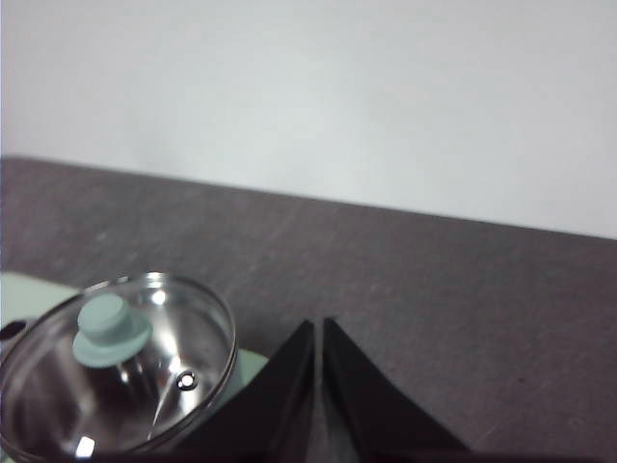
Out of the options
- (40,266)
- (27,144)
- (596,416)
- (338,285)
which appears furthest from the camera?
(27,144)

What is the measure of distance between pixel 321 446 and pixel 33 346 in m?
0.249

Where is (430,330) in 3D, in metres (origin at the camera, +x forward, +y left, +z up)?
(0.500, -0.131, -0.115)

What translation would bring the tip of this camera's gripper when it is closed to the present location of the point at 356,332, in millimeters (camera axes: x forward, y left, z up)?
(379, -45, -88)

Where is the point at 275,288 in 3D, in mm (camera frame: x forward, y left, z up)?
(566, 53, -77)

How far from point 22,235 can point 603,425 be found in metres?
0.795

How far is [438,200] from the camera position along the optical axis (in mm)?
684

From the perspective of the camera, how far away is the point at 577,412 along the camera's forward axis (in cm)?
41.2

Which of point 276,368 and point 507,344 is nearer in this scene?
point 276,368

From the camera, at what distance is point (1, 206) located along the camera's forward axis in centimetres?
76.1

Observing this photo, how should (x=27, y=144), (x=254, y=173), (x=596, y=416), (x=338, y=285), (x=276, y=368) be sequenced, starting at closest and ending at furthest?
(x=276, y=368), (x=596, y=416), (x=338, y=285), (x=254, y=173), (x=27, y=144)

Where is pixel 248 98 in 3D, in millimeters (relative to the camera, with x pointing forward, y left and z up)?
(697, 109, 210)

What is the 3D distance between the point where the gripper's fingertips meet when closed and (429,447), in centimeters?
5.9

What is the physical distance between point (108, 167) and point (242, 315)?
537 mm

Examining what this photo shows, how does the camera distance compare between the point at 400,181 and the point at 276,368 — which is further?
the point at 400,181

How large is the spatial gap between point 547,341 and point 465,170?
268 mm

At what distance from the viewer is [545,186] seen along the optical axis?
618mm

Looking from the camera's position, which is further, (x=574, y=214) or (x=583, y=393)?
(x=574, y=214)

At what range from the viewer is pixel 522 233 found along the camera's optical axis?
0.649m

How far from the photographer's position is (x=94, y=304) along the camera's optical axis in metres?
0.284

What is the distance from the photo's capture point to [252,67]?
0.665m

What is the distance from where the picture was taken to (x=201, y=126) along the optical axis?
75.6 cm

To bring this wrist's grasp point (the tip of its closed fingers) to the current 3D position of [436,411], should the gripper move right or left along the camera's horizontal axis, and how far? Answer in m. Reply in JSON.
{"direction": "right", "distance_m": 0.114}

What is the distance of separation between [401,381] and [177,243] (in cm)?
38.8

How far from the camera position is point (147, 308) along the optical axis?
1.180 ft

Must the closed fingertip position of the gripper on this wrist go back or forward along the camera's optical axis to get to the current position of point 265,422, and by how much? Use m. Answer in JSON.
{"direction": "back", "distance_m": 0.050}

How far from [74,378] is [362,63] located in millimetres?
506
